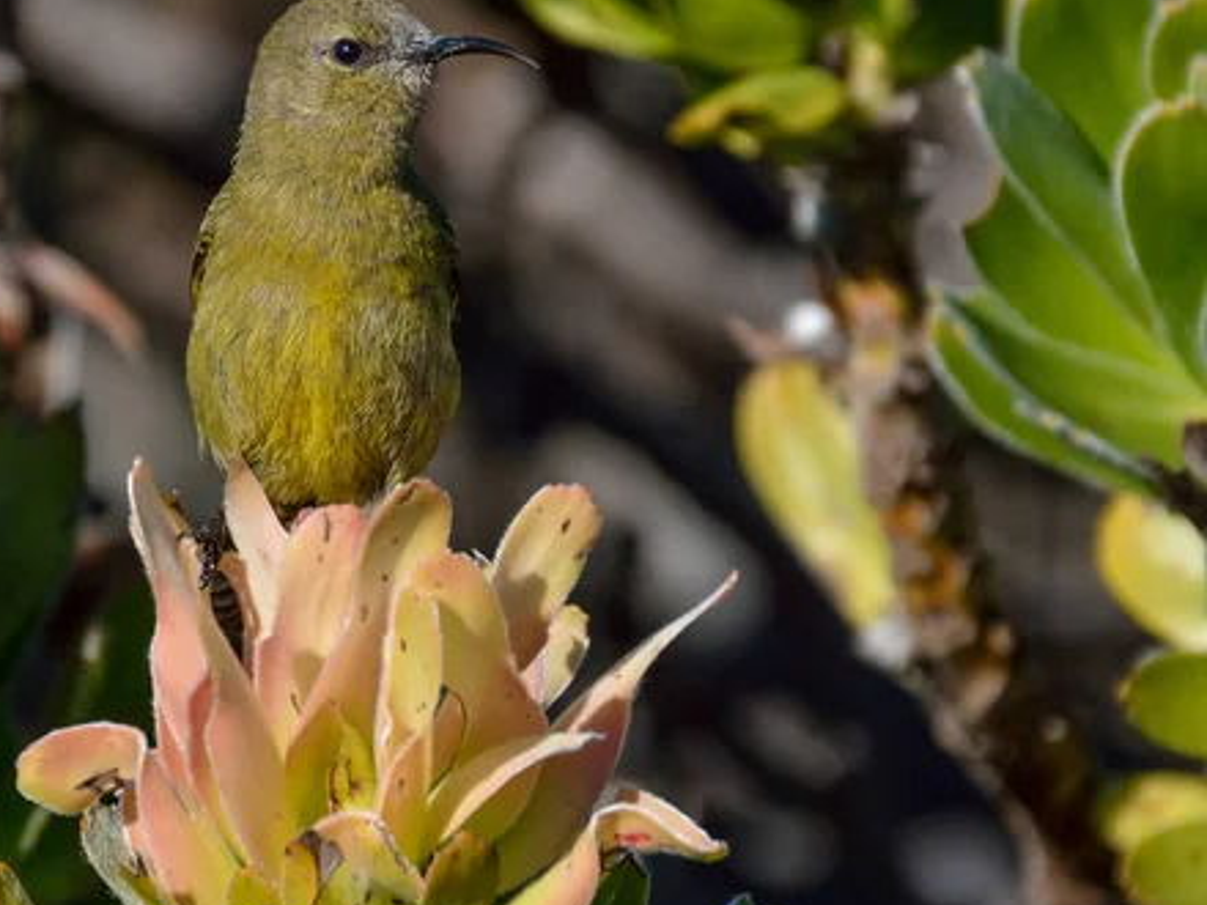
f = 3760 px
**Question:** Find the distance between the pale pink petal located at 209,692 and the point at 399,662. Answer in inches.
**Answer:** 1.1 in

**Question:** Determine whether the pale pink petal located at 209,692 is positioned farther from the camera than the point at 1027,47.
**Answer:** No

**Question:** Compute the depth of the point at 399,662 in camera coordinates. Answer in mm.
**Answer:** 526 mm

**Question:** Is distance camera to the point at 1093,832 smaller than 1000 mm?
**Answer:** Yes

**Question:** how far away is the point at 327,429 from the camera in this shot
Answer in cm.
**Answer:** 80.8 cm

